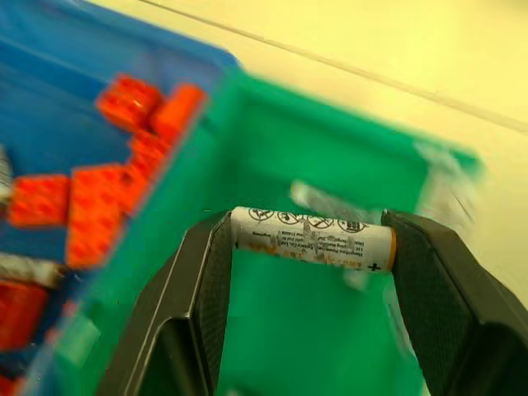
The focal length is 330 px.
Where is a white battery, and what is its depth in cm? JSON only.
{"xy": [312, 238], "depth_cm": 9.3}
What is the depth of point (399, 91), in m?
0.255
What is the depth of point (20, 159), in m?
0.210
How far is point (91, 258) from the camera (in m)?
0.176
